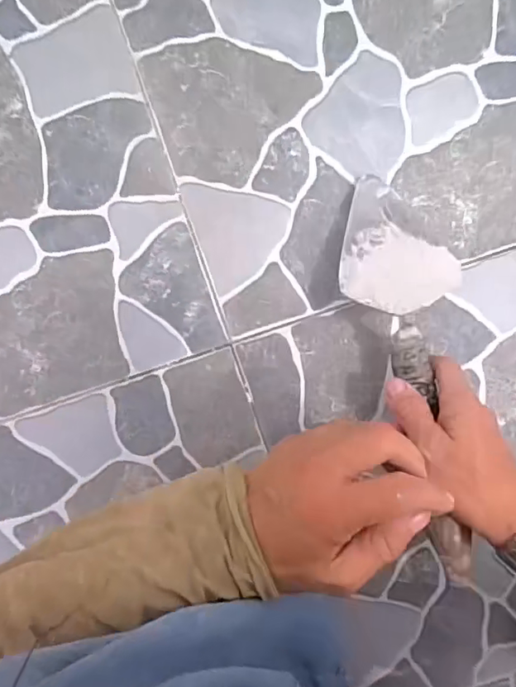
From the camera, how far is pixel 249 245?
1.464 ft

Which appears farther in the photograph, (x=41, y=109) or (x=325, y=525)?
(x=41, y=109)

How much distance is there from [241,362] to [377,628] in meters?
0.29

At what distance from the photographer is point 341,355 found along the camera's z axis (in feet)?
1.50

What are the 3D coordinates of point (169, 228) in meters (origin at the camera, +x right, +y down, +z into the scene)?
(-0.077, -0.100, 0.442)

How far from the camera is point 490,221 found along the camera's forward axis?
0.45 meters

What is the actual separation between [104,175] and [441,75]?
0.982 feet

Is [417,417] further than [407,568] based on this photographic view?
No

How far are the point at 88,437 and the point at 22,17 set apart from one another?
36.2 centimetres

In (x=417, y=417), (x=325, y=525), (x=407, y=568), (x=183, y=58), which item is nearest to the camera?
(x=325, y=525)

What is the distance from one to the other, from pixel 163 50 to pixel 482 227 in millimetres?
313

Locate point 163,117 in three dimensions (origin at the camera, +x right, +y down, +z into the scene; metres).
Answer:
(-0.081, -0.193, 0.434)

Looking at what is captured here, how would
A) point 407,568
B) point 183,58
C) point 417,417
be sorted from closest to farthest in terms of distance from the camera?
point 417,417
point 183,58
point 407,568

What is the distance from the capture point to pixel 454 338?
458mm

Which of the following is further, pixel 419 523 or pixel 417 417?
pixel 417 417

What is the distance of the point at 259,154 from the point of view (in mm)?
437

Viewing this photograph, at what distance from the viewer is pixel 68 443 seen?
460 mm

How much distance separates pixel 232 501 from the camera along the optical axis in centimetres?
30.8

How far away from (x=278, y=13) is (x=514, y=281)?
307 millimetres

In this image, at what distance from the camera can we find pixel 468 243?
0.45 meters

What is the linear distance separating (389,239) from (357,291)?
5.2cm

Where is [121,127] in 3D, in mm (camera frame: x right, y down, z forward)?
(-116, -184, 432)

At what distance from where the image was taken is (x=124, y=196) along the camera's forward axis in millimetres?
440
